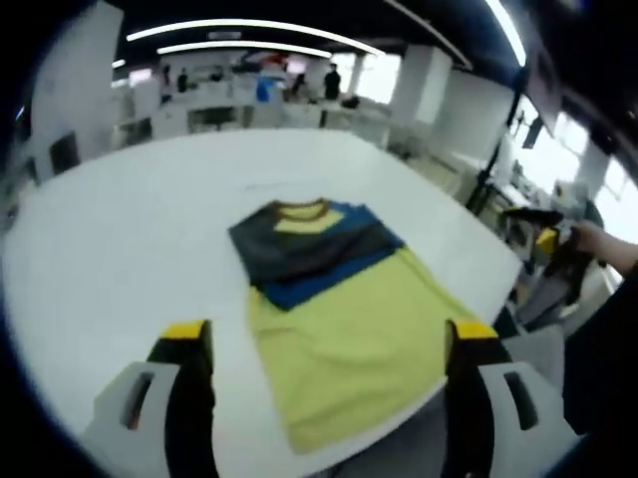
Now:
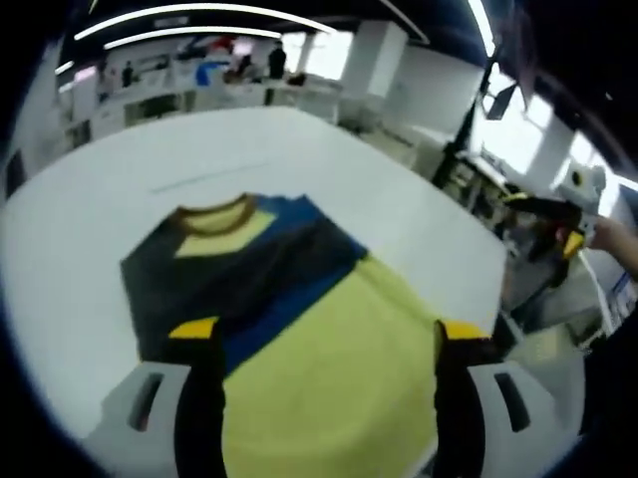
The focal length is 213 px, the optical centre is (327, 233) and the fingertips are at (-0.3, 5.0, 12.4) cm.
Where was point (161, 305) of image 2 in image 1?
[267, 257]
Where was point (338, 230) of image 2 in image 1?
[386, 228]
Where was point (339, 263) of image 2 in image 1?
[384, 247]
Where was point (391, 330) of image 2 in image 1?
[418, 297]
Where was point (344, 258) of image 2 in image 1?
[387, 245]
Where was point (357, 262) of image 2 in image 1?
[397, 249]
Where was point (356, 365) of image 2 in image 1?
[391, 311]
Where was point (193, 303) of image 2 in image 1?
[287, 259]
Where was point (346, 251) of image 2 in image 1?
[390, 240]
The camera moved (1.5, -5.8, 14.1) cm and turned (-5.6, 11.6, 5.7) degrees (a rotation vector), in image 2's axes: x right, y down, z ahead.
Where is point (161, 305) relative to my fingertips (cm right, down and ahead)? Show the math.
Same point in image 1: (267, 257)
Lens distortion: too large to triangulate
Depth ≈ 16.4 cm
Right of the camera ≈ -17.4 cm
Down from the camera ≈ 7.6 cm
From the fingertips = (right, down, depth) - fingertips = (-17.4, 7.6, 16.4) - (-0.3, 5.0, 12.4) = (-17.1, 2.6, 4.0) cm
Would the fingertips close on that exact spot? no
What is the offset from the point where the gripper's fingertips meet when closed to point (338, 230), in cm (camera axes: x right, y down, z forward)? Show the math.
Same point in image 1: (386, 228)
Lens distortion: small
Corrected for the turn = (386, 228) rotated by (5.6, -11.6, -5.7) degrees = (340, 204)
Parallax in y = 204 - 230 = -26 px
Pixels from centre = 204 - 233 = -29 px
Depth = (focal length · move down - pixels from centre · move ahead) / parallax = (213 · (-5.8) - (-29) · 14.1) / (-26) = (-1235.4 - (-408.9)) / (-26) = -826.5 / (-26) = 31.8 cm
Right of the camera = (x - centre x) · depth / focal length = (338 - 327) · 31.8 / 213 = 1.6 cm
Down from the camera = (y - centre y) · depth / focal length = (230 - 233) · 31.8 / 213 = -0.4 cm
From the fingertips = (right, down, depth) - fingertips = (1.6, -0.4, 31.8) - (-0.3, 5.0, 12.4) = (1.9, -5.4, 19.4) cm
Would the fingertips close on that exact spot? no
